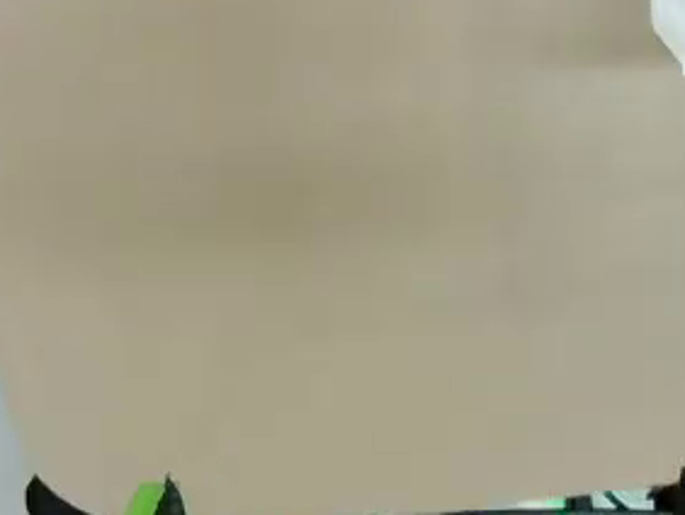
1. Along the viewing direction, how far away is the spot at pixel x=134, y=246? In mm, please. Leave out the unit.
279
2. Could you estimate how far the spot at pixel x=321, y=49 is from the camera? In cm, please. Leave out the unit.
24.9
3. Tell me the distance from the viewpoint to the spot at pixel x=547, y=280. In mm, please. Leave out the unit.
286
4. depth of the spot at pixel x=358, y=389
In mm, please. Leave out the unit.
307
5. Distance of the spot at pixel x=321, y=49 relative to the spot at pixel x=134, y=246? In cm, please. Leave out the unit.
8.8
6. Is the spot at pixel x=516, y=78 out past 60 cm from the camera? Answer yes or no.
no
